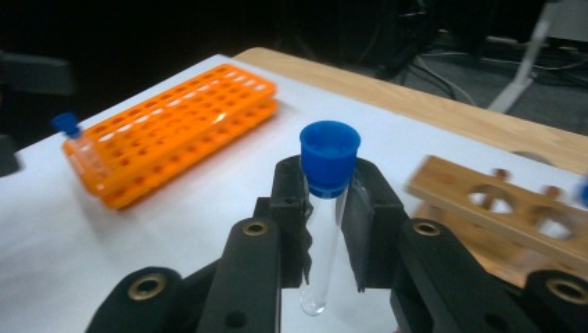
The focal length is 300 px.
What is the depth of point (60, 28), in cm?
80.7
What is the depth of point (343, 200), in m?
0.081
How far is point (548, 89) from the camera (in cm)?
142.1
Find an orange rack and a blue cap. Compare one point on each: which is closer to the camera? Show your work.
Orange rack: at (180, 131), depth ~ 34.7 cm
Blue cap: at (330, 164), depth ~ 6.9 cm
Compare the depths: 6.9 < 34.7
Closer: blue cap
